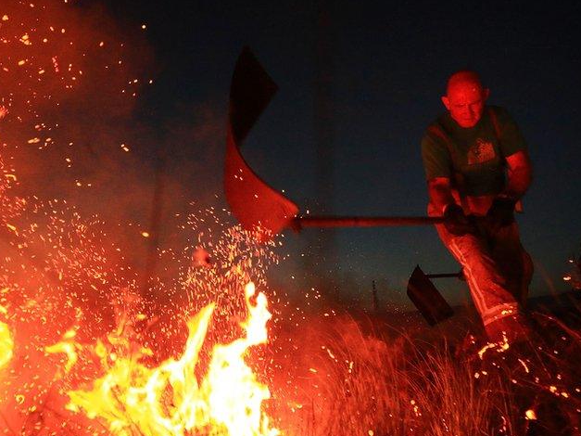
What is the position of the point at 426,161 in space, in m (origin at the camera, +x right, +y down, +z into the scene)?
(0.93, -0.38, 3.81)

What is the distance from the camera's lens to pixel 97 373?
431 centimetres

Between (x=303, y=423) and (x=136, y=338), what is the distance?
1.89 meters

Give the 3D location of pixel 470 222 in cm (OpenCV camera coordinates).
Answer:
(112, 2, 350)

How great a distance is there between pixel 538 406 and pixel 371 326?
156cm

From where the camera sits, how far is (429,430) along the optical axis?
9.39 feet

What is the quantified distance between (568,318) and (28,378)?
460cm

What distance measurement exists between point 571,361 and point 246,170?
191 cm

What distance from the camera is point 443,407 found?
2.87 m

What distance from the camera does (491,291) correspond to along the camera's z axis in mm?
3320

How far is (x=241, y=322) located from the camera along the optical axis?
4.21 metres

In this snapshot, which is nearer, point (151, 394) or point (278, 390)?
point (151, 394)

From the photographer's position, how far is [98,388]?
364 cm

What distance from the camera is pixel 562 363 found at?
8.33ft

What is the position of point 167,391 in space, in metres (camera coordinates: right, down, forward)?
(-0.79, 1.12, 3.54)

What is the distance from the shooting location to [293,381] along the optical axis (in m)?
5.03

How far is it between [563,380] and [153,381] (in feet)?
7.50

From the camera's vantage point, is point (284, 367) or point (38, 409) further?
point (284, 367)

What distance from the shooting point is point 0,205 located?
5.68 meters

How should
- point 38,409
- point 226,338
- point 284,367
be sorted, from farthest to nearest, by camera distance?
point 284,367 → point 226,338 → point 38,409

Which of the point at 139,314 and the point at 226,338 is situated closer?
the point at 226,338

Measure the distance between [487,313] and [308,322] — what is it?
4.46 metres

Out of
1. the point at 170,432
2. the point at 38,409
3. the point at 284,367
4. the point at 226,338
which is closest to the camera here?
the point at 170,432
